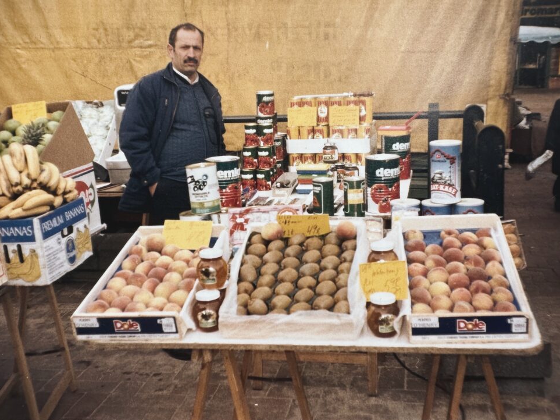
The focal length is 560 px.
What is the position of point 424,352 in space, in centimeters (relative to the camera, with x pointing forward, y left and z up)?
(202, -52, -51)

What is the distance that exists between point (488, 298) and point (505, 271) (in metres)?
0.25

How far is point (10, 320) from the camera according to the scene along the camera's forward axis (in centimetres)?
307

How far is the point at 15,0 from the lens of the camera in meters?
6.81

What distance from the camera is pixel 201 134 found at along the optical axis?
14.0 feet

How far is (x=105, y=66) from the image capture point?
22.5 feet

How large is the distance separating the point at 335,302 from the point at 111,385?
7.61ft

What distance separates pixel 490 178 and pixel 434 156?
2.28ft

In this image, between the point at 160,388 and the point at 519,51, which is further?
the point at 519,51

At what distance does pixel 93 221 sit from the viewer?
381 centimetres

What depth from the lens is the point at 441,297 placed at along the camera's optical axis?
85.5 inches

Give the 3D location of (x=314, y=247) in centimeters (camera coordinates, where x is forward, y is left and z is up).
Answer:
(250, -15, -17)

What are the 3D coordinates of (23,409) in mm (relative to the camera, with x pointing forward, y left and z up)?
(3672, 1671, -1302)

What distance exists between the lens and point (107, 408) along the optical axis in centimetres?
360

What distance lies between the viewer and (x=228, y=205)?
318 centimetres

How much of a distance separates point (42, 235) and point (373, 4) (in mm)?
4743

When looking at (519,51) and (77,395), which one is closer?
(77,395)

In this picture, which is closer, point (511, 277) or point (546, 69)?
point (511, 277)

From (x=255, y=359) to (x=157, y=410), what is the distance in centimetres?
69

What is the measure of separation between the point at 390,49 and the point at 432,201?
3.81 m

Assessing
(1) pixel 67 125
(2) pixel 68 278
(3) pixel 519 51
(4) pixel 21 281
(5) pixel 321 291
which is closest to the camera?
(5) pixel 321 291

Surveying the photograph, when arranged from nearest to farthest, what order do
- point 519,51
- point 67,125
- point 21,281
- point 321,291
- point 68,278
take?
point 321,291, point 21,281, point 67,125, point 68,278, point 519,51

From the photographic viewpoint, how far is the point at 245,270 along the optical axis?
2.35 metres
